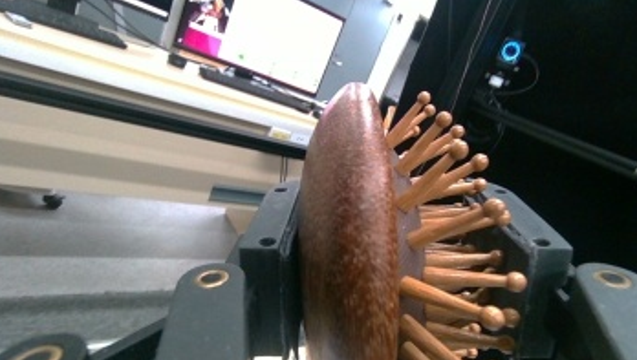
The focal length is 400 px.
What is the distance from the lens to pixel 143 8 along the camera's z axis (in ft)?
4.803

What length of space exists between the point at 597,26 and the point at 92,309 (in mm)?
1752

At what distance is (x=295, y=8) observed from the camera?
63.72 inches

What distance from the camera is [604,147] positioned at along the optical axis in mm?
1039

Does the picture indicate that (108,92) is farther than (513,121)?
No

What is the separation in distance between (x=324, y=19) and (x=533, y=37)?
0.824 metres

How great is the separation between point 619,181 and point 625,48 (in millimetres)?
374

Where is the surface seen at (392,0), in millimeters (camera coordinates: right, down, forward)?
(931, -2234, 4924)

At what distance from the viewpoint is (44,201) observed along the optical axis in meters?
1.698

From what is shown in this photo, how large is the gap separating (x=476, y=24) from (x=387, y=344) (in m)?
1.374

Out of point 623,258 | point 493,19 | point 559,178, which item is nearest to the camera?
point 623,258

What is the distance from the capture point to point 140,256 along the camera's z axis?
5.266 ft

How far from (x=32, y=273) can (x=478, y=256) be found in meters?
1.587

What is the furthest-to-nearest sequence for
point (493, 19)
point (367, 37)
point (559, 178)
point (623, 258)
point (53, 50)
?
point (367, 37) → point (493, 19) → point (559, 178) → point (53, 50) → point (623, 258)

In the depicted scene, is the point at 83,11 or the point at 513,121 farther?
the point at 83,11

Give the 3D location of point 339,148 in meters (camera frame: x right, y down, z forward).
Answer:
(0.005, -0.006, 0.082)

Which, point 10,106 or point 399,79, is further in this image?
point 399,79

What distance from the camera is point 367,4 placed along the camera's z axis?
4.813 meters

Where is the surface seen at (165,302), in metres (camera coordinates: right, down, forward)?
(-0.533, 0.432, 1.424)

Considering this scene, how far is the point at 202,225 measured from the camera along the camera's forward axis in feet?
6.537

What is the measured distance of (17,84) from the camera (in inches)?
31.63

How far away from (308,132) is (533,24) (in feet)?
2.779

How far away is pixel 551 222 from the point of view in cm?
116.1
